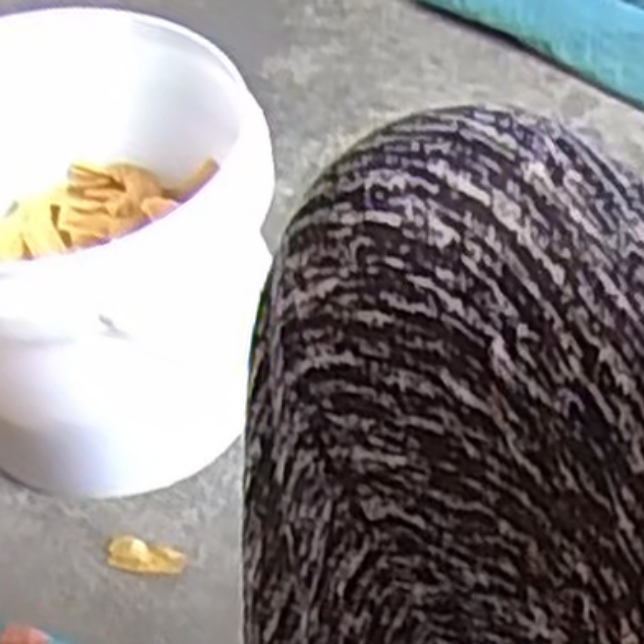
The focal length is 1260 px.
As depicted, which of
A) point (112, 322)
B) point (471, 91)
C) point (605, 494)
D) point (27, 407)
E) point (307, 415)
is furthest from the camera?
point (471, 91)

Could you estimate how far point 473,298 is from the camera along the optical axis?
35.0cm

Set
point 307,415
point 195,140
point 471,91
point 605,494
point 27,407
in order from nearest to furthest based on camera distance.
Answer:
point 605,494, point 307,415, point 27,407, point 195,140, point 471,91

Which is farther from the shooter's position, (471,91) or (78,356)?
(471,91)

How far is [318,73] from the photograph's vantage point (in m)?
1.168

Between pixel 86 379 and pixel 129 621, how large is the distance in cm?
16.3

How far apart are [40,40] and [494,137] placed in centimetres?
55.8

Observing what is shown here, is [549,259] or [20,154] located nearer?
[549,259]

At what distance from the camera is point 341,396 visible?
0.383 meters

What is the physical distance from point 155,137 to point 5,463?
245mm

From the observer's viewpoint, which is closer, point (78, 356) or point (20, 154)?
point (78, 356)

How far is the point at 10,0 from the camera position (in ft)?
4.142

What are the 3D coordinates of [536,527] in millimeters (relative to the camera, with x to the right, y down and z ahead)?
(60, 58, 351)

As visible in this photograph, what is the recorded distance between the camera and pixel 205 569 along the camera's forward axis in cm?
80.5

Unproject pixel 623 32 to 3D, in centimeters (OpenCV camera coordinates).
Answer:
(26.3, -25.2, 111.1)

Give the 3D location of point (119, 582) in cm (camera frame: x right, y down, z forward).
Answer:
(-12.9, 16.5, 80.0)

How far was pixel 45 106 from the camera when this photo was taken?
0.889 m

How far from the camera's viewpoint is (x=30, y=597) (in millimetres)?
793

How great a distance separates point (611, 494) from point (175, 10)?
0.999 meters

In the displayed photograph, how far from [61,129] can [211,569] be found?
12.77 inches

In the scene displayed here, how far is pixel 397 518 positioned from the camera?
0.392 meters

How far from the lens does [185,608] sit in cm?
78.9

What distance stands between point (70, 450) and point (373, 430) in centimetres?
46.7
